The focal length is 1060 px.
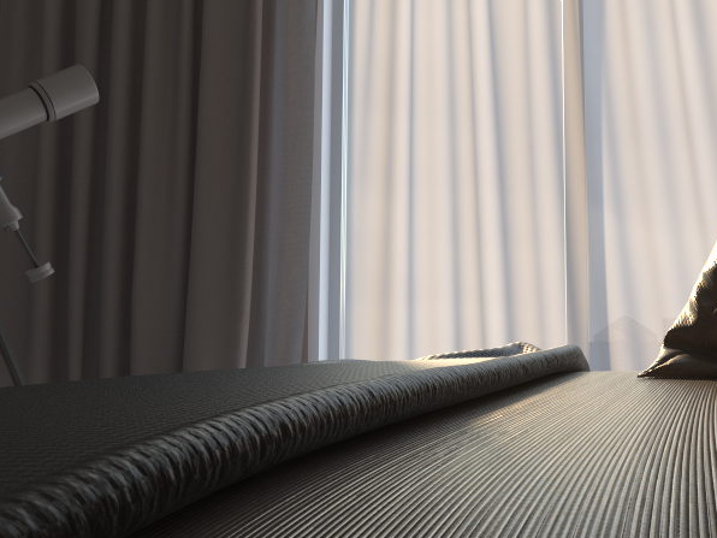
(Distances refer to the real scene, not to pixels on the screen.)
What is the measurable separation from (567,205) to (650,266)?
13.0 inches

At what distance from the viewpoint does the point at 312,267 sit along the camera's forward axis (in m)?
3.48

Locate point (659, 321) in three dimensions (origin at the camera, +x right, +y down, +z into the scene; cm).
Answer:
(95, 17, 327)

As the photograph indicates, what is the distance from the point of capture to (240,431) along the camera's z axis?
1.49 ft

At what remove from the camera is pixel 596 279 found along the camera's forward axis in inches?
129

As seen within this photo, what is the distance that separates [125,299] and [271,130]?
692 millimetres

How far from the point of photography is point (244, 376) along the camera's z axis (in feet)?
3.58

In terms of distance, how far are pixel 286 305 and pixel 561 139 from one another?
1.01m

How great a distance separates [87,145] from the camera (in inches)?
138

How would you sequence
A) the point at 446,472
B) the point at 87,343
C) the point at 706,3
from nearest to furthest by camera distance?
the point at 446,472 < the point at 706,3 < the point at 87,343

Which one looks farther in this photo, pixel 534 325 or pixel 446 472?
pixel 534 325

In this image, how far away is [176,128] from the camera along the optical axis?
137 inches

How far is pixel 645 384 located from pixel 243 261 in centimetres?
233

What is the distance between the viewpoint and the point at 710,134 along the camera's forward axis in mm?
3302

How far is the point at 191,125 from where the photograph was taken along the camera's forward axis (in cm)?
349

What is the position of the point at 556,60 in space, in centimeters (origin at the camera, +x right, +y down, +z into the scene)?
(64, -67, 335)

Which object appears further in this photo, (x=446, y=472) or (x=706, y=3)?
(x=706, y=3)

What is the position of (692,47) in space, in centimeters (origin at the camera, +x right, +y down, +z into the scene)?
(109, -73, 333)

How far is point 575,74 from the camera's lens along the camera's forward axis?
10.9 ft

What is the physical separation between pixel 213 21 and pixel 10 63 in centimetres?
69

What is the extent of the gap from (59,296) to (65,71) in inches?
32.3

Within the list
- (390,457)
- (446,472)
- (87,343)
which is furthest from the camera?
(87,343)
